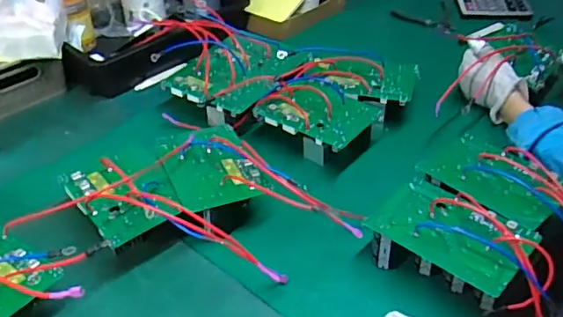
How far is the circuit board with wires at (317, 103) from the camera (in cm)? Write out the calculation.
Edges: (386, 64), (308, 159)
Actual size ≈ 18.9 cm
Size in the image = √((386 − 308)² + (159 − 64)²) = 123 px
Focal length ≈ 530 px
Distance = focal length × actual size / size in the image = 530 × 18.9 / 123 = 81.4 cm
